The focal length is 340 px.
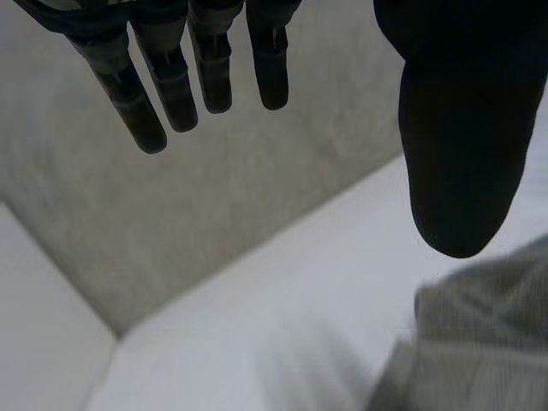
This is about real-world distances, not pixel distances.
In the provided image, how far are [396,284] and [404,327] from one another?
6.8 cm

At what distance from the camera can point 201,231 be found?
0.72 metres

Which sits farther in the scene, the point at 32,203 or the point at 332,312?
the point at 32,203

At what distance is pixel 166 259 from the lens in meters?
0.71

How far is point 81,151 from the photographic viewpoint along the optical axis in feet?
2.11

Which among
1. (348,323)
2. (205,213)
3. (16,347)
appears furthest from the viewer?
(205,213)

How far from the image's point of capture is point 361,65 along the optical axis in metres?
0.73

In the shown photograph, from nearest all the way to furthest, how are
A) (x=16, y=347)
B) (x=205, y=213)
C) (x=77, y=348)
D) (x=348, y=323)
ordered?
(x=348, y=323) → (x=16, y=347) → (x=77, y=348) → (x=205, y=213)

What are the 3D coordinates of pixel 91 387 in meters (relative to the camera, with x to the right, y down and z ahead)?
(-0.307, 0.300, 0.557)

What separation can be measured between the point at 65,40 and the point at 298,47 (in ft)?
1.44

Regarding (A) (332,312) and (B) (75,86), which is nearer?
(A) (332,312)

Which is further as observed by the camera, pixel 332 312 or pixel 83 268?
pixel 83 268

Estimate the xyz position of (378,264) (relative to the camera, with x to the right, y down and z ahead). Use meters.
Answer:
(0.133, 0.072, 0.432)

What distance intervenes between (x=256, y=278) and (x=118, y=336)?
1.151ft

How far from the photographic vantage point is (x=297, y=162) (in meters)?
0.74

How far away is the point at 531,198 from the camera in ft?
1.26

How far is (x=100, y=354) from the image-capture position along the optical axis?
0.63 metres

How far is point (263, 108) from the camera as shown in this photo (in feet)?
2.30

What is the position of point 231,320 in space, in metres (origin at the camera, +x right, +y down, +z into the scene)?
(-0.065, 0.169, 0.506)

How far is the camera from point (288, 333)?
0.40 m

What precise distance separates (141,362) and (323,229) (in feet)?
1.27

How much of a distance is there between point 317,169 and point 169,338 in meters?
0.45

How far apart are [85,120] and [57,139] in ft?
0.21
